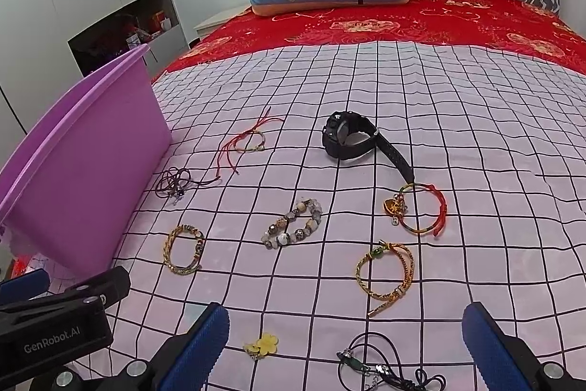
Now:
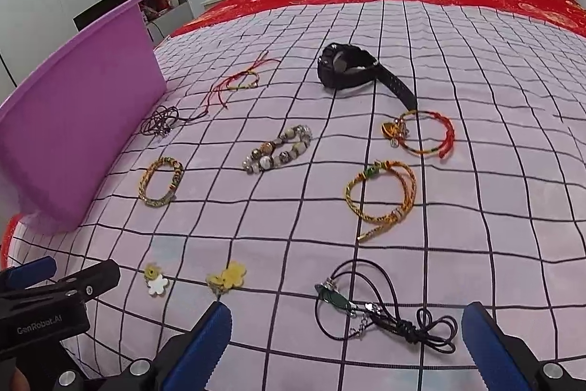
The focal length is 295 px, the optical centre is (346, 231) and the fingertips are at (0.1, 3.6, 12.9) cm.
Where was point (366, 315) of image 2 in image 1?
[377, 375]
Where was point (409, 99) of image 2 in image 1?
[407, 171]
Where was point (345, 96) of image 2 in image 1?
[349, 166]
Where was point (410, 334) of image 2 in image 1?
[411, 389]
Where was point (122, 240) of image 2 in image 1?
[153, 305]
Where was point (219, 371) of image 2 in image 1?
out of view
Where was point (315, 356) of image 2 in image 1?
out of view
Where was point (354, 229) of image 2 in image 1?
[364, 305]
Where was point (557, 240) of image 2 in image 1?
[531, 301]
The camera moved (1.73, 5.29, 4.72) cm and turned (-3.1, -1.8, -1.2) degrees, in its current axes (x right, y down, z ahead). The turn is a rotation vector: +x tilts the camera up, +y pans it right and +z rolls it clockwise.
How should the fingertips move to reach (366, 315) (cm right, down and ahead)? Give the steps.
In image 1: (377, 375)
Lens distortion: too large to triangulate
Estimated depth ≈ 17.8 cm
Right of the camera = (x - centre x) × depth / focal length = (366 - 346) × 17.8 / 295 = 1.2 cm
Down from the camera = (y - centre y) × depth / focal length = (315 - 231) × 17.8 / 295 = 5.1 cm
Offset = (right, down, depth) - fingertips = (1.2, 5.1, 17.8) - (0.1, 3.6, 12.9) = (1.1, 1.5, 4.9) cm
Between the fingers? no
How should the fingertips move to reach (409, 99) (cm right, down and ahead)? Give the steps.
In image 1: (407, 171)
Lens distortion: too large to triangulate
Estimated depth ≈ 28.3 cm
Right of the camera ≈ 6.6 cm
Down from the camera ≈ -13.9 cm
Offset = (right, down, depth) - fingertips = (6.6, -13.9, 28.3) - (0.1, 3.6, 12.9) = (6.5, -17.5, 15.4) cm
Between the fingers? no
